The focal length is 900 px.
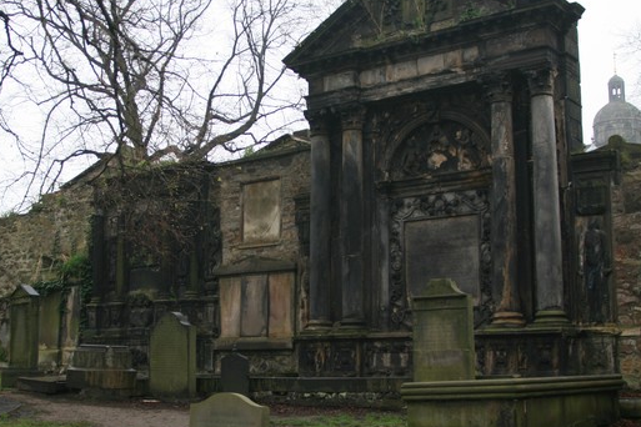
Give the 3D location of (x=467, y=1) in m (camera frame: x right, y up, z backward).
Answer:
(2.75, 3.95, -16.89)

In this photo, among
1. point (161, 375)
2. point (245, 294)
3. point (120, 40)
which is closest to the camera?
point (120, 40)

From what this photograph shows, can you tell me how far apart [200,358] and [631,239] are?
9.78m

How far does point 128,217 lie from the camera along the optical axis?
22.1 meters

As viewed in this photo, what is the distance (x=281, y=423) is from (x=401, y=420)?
1637 mm

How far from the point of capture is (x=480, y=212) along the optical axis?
16.8 meters

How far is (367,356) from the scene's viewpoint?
55.1 ft

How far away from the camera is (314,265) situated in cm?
1768

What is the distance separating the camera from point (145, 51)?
39.9 ft

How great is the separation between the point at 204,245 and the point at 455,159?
6.81 metres

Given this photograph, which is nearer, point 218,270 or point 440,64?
point 440,64

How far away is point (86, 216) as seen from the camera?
24969mm

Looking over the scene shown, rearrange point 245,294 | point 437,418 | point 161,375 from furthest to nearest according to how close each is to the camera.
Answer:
point 245,294 → point 161,375 → point 437,418

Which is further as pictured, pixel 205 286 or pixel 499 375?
pixel 205 286

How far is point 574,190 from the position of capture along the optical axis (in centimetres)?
1610

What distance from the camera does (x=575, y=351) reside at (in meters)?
15.0

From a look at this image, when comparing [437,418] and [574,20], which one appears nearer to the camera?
[437,418]

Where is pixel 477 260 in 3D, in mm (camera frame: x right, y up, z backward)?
(2886, -861, -16627)

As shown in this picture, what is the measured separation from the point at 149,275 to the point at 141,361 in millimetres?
2148

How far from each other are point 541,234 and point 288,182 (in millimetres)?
6655

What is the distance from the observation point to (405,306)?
675 inches

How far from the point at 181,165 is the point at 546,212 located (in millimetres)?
8830

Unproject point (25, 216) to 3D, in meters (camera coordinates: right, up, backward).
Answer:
(-8.95, -0.09, -26.88)
